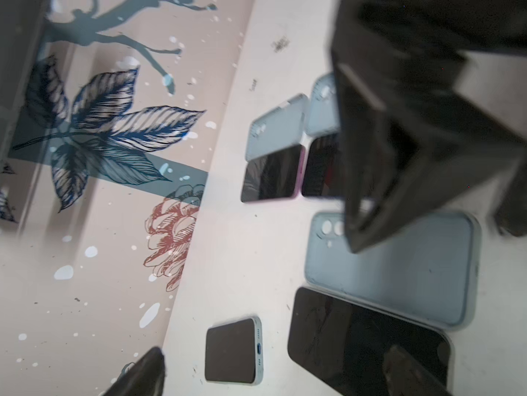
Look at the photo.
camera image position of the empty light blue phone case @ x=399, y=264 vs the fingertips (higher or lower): Higher.
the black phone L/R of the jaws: Right.
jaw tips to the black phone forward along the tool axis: 2.9 inches.
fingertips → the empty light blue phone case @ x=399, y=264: 5.8 inches.
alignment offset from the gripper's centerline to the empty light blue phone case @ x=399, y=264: Right by 4.0 inches and down by 1.4 inches.
